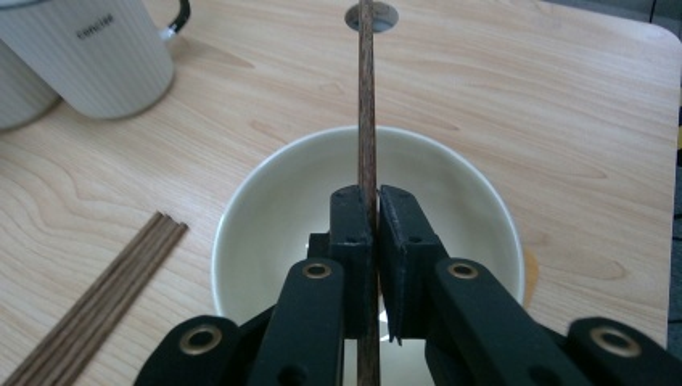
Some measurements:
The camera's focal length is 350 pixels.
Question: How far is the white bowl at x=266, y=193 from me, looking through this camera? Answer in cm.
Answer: 16.3 cm

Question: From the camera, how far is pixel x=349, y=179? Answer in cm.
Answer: 18.7 cm

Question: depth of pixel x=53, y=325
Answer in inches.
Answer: 7.7 in

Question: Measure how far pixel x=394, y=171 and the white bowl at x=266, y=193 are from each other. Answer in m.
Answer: 0.066 m

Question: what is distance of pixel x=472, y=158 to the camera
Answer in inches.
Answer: 9.4 in

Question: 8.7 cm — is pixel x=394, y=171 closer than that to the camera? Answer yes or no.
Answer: no

